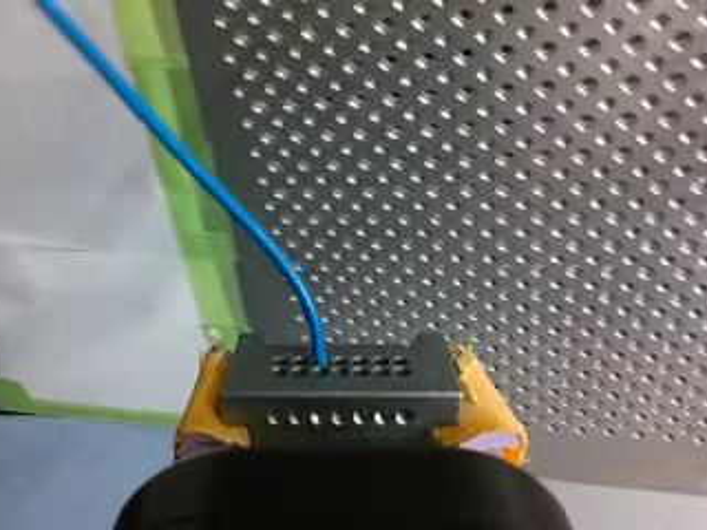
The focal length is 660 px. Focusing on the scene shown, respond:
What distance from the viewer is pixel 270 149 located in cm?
41.1

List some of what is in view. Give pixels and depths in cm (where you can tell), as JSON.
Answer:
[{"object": "grey connector", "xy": [345, 376], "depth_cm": 11.6}, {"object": "cable", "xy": [191, 166]}]

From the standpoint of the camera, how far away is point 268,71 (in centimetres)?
37.9

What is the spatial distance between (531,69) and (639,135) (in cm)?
6.6

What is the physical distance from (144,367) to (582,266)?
1.264 feet

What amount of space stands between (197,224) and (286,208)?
0.071 metres

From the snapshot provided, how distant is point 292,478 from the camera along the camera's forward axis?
8.2cm

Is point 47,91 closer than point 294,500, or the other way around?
point 294,500

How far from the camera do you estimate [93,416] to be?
67.0 cm

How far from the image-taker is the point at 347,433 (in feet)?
0.371

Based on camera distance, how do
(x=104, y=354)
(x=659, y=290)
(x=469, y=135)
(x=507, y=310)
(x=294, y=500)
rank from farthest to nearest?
(x=104, y=354) > (x=507, y=310) > (x=659, y=290) > (x=469, y=135) > (x=294, y=500)

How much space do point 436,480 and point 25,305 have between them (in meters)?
0.595

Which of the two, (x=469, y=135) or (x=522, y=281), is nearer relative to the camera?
(x=469, y=135)

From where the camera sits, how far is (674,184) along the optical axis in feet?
1.195

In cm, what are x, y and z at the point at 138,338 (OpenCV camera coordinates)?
(-18.6, 6.4, 56.8)

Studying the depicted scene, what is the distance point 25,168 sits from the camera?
0.485m

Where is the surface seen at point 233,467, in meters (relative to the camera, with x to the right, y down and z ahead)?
(-0.015, 0.026, 0.084)

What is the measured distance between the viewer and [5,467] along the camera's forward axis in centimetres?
72.4
